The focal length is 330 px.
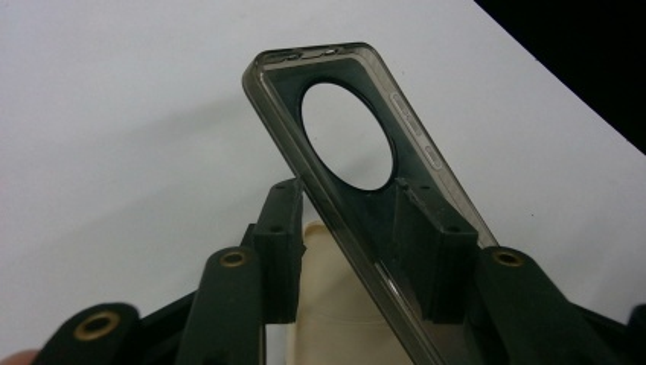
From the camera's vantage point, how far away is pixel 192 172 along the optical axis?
206 millimetres

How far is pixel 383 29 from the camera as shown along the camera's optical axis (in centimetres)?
32.0

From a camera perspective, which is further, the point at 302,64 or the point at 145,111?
the point at 145,111

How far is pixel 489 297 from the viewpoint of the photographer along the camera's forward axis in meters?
0.061

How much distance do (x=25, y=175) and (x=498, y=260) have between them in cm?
22.9

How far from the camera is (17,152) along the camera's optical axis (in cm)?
18.4

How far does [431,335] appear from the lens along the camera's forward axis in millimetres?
93

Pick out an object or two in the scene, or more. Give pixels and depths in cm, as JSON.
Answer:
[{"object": "shell", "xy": [366, 209], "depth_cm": 10.2}]

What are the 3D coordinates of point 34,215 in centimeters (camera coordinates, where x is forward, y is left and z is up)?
(17.2, 15.1, -1.7)

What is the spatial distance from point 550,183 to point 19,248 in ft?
1.219

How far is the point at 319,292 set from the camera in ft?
0.635

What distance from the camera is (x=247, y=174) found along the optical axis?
0.707 feet

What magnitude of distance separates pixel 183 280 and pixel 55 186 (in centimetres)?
8.9

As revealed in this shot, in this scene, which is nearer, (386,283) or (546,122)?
(386,283)

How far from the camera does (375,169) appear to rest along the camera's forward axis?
24.5cm

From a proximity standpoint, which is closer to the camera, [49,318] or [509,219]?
[49,318]

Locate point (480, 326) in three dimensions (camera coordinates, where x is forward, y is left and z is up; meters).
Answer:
(0.066, -0.032, -0.029)

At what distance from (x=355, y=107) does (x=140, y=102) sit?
155 millimetres
